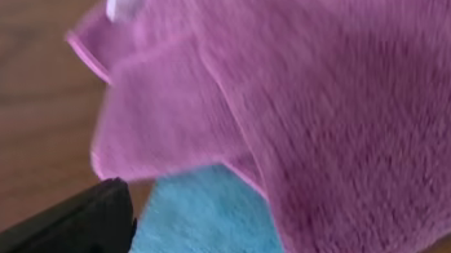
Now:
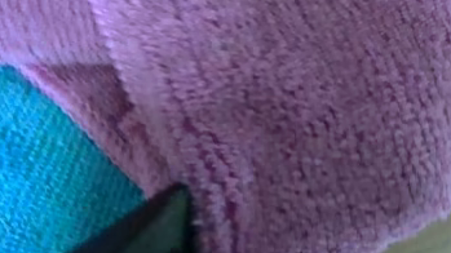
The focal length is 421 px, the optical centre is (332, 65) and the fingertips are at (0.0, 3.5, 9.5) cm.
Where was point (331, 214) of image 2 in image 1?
[380, 218]
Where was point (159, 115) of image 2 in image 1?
[273, 174]
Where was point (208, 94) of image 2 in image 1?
[295, 155]
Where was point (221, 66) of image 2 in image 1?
[300, 134]
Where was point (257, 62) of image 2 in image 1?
[319, 126]
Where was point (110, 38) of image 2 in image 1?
[243, 131]
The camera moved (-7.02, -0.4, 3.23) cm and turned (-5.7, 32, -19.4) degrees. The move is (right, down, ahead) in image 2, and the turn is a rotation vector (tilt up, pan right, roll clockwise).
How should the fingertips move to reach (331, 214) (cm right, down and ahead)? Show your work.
Same point in image 1: (380, 218)
Lens distortion: small
With the camera's turn undone = (380, 218) rotated by (5.7, -32, 19.4) degrees = (83, 154)
Parallax in x = 83 - 331 = -248 px
Pixels from centre = 83 - 332 = -249 px
Depth = (focal length * move right - pixels from centre * move ahead) / parallax = (421 * (-7.02) - (-249) * 3.23) / (-248) = (-2955.42 - (-804.27)) / (-248) = -2151.15 / (-248) = 8.7 cm
Right of the camera = (x - centre x) * depth / focal length = (331 - 332) * 8.7 / 421 = 0.0 cm
Down from the camera = (y - centre y) * depth / focal length = (214 - 65) * 8.7 / 421 = 3.1 cm
Offset = (right, down, depth) - fingertips = (0.0, 3.1, 8.7) - (0.0, 3.5, 9.5) = (0.0, -0.4, -0.8) cm
If I closed now, would that point be between the fingertips? yes
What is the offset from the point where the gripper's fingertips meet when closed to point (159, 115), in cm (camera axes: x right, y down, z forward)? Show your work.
Same point in image 1: (273, 174)
Lens distortion: small
With the camera's turn undone = (273, 174) rotated by (5.7, -32, 19.4) degrees = (-52, 76)
Parallax in x = -52 - 159 = -211 px
Pixels from centre = -52 - 332 = -384 px
Depth = (focal length * move right - pixels from centre * move ahead) / parallax = (421 * (-7.02) - (-384) * 3.23) / (-211) = (-2955.42 - (-1240.32)) / (-211) = -1715.1 / (-211) = 8.1 cm
Right of the camera = (x - centre x) * depth / focal length = (159 - 332) * 8.1 / 421 = -3.3 cm
Down from the camera = (y - centre y) * depth / focal length = (115 - 65) * 8.1 / 421 = 1.0 cm
Offset = (right, down, depth) - fingertips = (-3.3, 1.0, 8.1) - (0.0, 3.5, 9.5) = (-3.3, -2.5, -1.4) cm
If I closed now, would that point be between the fingertips? no
